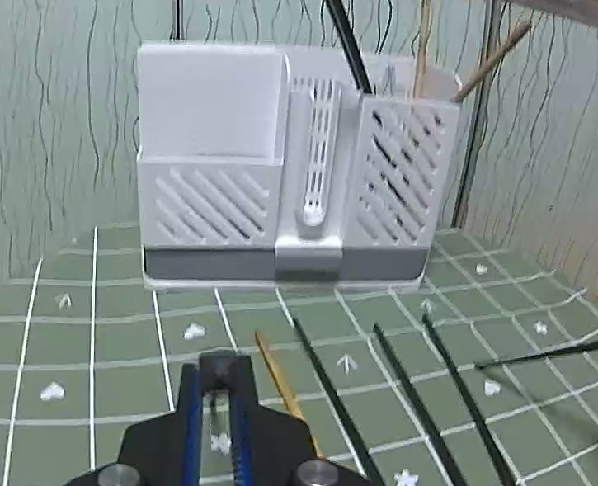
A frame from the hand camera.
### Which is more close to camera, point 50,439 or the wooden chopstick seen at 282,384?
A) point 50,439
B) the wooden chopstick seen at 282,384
A)

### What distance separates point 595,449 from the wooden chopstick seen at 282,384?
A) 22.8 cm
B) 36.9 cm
A)

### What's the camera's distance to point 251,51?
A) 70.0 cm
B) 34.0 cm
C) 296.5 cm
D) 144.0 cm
B)

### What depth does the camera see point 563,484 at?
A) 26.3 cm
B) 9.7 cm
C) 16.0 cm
A)

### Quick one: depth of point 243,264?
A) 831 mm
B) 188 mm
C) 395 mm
C)

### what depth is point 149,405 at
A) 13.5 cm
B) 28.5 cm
B)

